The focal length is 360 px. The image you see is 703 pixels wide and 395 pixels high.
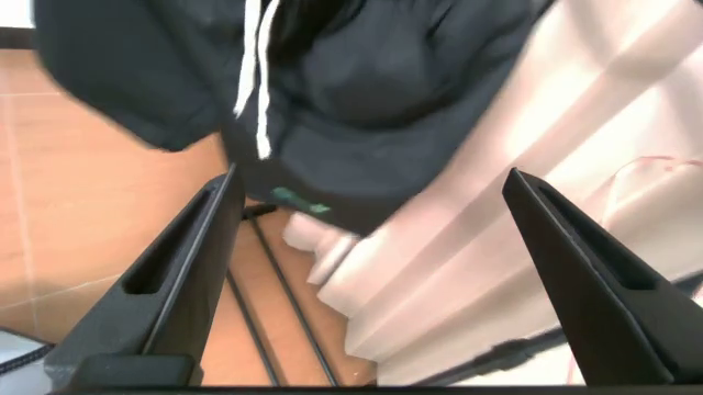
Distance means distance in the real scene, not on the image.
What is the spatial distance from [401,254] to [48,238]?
1.068 m

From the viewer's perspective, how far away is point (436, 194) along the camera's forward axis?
0.748 meters

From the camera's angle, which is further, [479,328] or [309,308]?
[309,308]

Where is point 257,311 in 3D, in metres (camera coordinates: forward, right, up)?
(1.182, -0.300, -0.375)

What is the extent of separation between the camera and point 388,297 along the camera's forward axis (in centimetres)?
99.0

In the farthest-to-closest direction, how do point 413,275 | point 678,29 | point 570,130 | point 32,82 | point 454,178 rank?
point 32,82
point 413,275
point 454,178
point 570,130
point 678,29

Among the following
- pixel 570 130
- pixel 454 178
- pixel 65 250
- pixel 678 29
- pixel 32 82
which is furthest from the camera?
pixel 32 82

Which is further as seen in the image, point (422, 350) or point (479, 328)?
point (422, 350)

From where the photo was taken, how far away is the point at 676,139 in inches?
16.48

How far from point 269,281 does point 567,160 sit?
102.1cm

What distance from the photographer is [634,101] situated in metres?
0.419

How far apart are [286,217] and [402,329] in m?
0.663

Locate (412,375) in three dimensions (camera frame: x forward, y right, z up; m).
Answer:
(0.960, 0.178, -0.483)

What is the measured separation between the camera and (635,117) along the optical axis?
42.9cm

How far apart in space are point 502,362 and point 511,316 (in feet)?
0.841

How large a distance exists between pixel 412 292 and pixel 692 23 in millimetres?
667

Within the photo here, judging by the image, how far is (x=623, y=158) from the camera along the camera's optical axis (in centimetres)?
46.4

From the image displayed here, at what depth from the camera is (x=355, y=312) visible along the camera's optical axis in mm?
1230

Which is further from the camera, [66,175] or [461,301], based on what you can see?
[66,175]

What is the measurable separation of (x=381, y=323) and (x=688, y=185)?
750mm

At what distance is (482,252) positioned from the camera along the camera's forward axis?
684mm

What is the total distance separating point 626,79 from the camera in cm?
43.6

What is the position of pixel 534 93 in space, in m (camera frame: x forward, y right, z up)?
(0.536, 0.287, 0.161)
